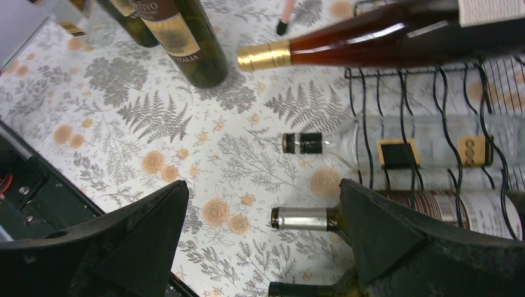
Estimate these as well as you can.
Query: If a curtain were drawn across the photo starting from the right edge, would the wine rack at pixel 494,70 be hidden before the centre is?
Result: yes
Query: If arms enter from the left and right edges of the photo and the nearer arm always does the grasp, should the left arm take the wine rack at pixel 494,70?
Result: no
